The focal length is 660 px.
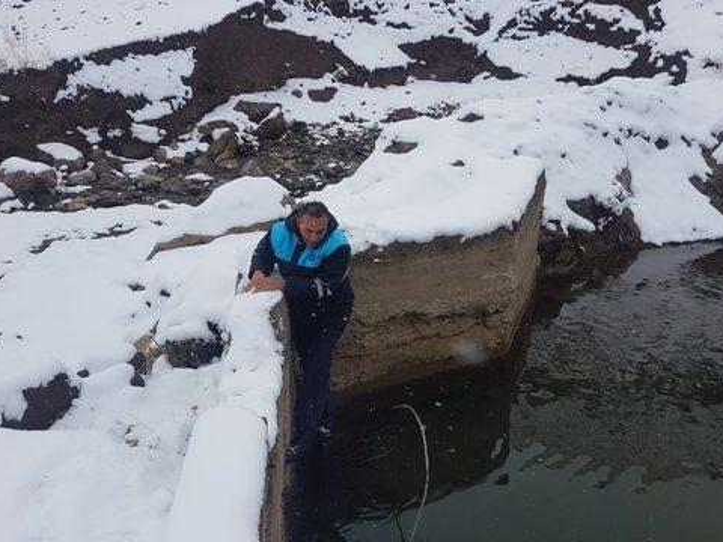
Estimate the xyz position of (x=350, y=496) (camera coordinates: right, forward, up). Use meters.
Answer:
(-0.09, 5.43, -1.85)

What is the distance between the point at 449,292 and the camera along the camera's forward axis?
6648 mm

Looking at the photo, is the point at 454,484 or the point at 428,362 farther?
the point at 428,362

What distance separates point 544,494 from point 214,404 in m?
2.90

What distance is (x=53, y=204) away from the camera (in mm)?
10879

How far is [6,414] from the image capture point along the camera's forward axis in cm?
474

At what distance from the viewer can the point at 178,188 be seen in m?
11.6

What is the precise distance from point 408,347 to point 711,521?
119 inches

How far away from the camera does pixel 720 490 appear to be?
532cm

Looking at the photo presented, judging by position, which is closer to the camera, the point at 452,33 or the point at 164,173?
the point at 164,173

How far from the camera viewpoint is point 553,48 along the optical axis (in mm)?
19023

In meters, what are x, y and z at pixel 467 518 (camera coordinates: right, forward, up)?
(0.84, 5.22, -1.96)

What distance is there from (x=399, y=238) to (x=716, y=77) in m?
13.8

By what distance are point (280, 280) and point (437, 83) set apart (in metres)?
14.5

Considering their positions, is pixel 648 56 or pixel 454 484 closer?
pixel 454 484

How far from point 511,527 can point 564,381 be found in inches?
84.7

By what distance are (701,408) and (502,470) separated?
2166 millimetres

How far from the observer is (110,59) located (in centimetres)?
1361

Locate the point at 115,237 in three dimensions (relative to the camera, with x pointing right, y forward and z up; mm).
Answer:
(-3490, 9482, 480)

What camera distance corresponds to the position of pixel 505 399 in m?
6.64

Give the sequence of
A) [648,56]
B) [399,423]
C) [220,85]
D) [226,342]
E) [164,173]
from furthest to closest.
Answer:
1. [648,56]
2. [220,85]
3. [164,173]
4. [399,423]
5. [226,342]

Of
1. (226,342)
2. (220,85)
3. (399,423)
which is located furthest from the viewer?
(220,85)

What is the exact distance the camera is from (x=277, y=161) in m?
12.9
